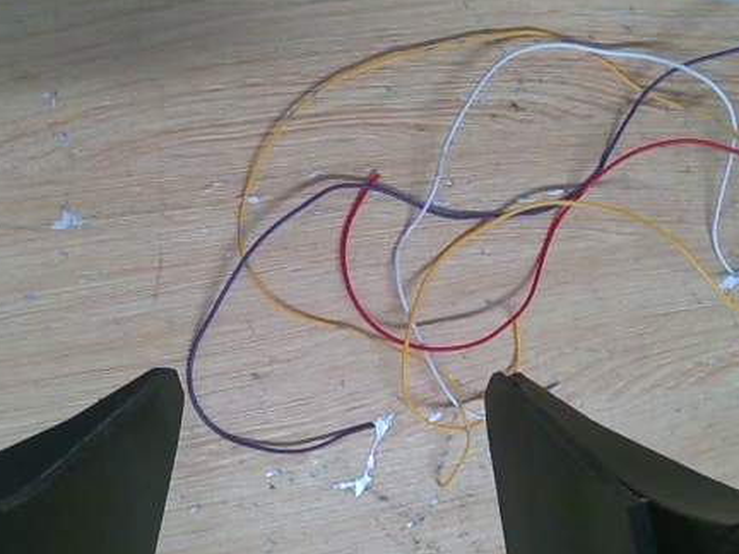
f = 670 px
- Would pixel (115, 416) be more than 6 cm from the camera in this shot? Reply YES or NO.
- YES
